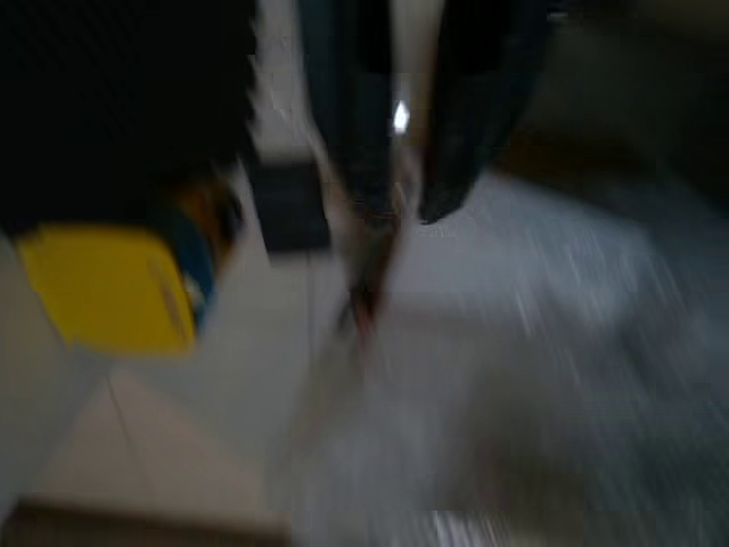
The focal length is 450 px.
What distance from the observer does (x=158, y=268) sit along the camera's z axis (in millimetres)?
648

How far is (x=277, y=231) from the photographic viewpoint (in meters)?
0.88

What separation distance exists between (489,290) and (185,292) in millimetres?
473

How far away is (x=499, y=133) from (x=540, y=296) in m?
0.37

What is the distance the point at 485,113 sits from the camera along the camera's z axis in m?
0.07

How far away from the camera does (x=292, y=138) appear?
2.639ft

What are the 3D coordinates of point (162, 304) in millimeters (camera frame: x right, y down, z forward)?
(-315, 34, 693)

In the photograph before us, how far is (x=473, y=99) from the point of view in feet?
0.23

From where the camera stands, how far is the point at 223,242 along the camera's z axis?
2.795 ft

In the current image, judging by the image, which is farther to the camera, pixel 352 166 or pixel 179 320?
pixel 179 320

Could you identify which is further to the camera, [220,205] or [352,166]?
[220,205]

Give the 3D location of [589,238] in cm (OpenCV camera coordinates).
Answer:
(19.6, -3.8, 39.3)

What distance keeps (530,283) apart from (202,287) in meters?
0.54

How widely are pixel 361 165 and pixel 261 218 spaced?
815 millimetres

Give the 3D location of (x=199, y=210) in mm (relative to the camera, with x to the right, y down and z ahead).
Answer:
(-284, -124, 768)

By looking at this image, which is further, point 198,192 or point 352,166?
point 198,192

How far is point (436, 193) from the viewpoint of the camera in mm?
93

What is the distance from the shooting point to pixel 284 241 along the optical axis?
89.1 centimetres

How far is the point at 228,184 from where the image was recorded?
2.801 feet
